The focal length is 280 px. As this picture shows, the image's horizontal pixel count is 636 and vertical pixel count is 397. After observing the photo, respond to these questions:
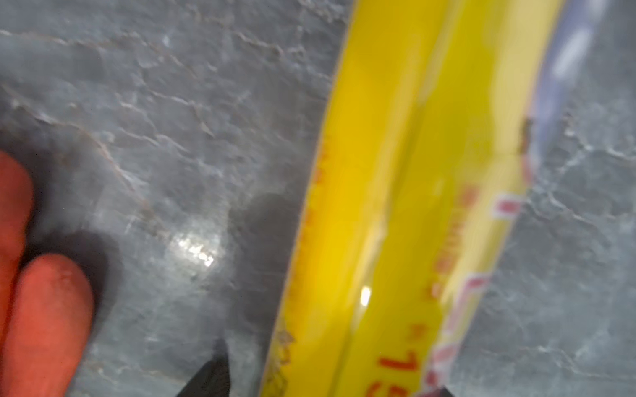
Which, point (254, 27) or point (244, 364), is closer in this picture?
point (254, 27)

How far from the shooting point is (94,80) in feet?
0.237

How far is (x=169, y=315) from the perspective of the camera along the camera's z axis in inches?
3.43

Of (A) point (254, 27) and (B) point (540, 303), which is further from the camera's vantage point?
(B) point (540, 303)

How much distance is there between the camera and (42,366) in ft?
0.257

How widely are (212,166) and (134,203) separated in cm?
2.5

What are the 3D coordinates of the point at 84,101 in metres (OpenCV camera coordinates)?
(-0.062, -0.024, 0.073)

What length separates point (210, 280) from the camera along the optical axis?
8.5 centimetres

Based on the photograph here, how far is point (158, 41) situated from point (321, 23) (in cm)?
4.1

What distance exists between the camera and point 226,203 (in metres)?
0.080

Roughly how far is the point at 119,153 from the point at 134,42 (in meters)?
0.027

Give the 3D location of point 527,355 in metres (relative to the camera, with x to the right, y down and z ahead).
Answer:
(0.073, 0.052, 0.099)

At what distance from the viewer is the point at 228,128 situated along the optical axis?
7.6 centimetres

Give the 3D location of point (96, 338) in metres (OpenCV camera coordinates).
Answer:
(-0.072, 0.043, 0.087)

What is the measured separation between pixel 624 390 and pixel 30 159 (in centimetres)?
20.8

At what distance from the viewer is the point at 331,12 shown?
7.2 cm

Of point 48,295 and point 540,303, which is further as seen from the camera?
point 540,303

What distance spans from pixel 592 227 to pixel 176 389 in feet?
0.472

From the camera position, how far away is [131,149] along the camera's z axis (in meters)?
0.076

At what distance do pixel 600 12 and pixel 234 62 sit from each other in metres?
0.091

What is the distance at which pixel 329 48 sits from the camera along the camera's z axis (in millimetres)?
74
